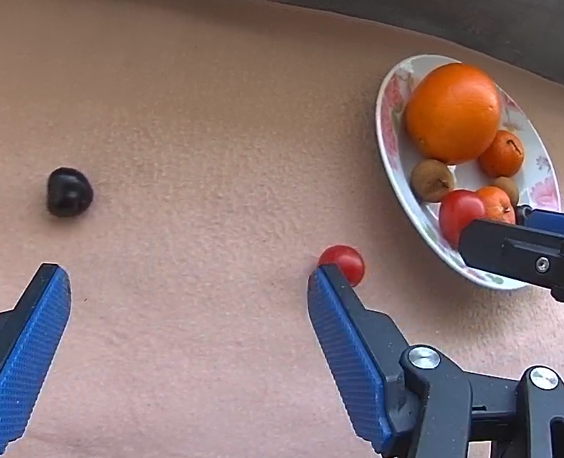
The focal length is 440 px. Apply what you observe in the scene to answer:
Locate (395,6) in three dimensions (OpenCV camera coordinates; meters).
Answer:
(0.093, -0.162, 0.296)

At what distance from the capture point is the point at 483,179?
0.312 meters

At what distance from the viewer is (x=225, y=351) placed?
21.2 centimetres

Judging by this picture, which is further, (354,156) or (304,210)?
(354,156)

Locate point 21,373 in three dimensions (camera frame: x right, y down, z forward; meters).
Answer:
(-0.049, 0.031, 0.073)

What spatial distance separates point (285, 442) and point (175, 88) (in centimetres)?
20.9

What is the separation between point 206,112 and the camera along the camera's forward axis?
0.828 feet

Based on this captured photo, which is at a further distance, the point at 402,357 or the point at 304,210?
the point at 304,210

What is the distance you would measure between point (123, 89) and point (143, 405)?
0.576 feet

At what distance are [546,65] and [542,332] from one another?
27.0cm

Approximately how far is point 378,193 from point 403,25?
154 mm

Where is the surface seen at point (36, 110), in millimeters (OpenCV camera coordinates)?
(-136, -64, 213)

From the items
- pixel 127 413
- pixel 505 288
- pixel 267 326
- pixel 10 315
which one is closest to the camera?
pixel 10 315

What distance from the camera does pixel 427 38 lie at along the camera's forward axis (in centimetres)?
34.2

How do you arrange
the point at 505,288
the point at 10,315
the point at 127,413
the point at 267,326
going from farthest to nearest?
1. the point at 505,288
2. the point at 267,326
3. the point at 127,413
4. the point at 10,315

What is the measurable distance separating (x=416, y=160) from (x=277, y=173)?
0.327 feet

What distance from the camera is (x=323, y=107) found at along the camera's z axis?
11.22 inches

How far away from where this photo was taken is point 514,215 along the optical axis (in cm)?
27.7

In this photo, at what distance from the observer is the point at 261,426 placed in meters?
0.205

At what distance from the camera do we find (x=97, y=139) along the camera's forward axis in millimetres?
222

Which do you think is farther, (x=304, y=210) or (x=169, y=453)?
(x=304, y=210)

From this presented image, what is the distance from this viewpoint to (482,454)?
0.787ft

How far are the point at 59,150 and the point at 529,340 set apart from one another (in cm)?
33.8
